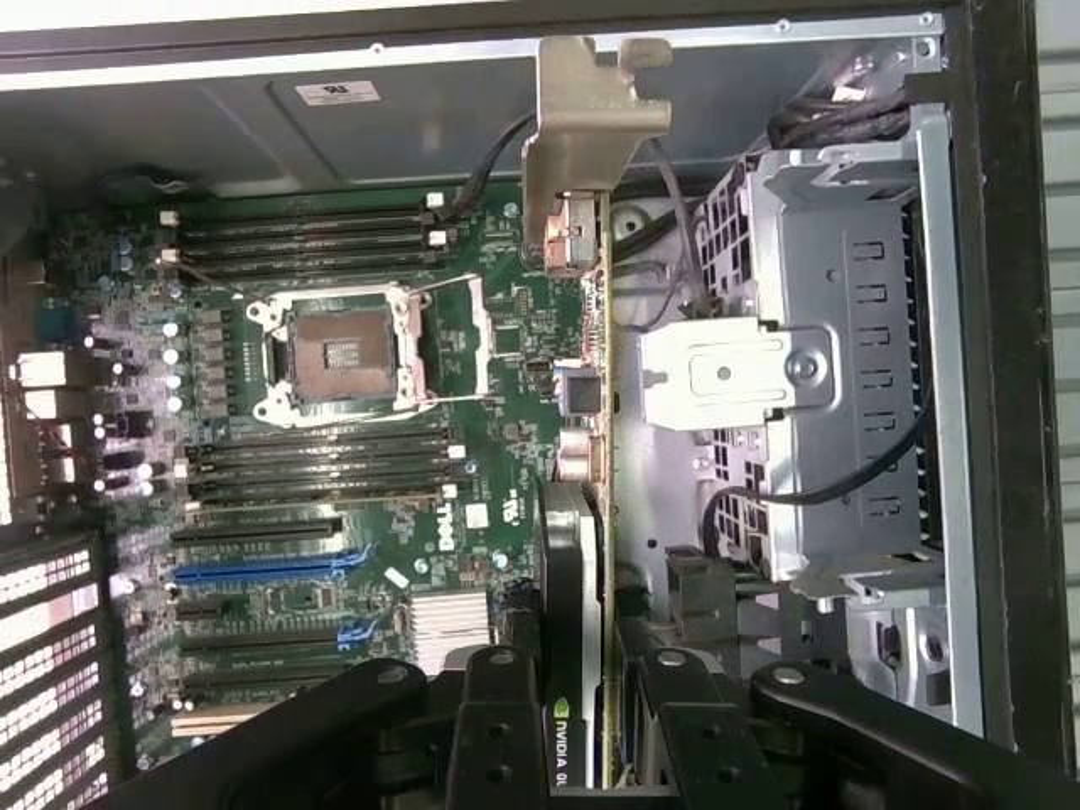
With x increasing rightward, is the step dx from the silver bracket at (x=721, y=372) to the image centre positive?
Answer:
no
To tow the silver bracket toward the nearer side edge of the picture, do you pull it right?
Answer:
yes
If I poke the motherboard at (x=328, y=380) on its left side, will it slide toward the centre of the photo?
Answer:
yes
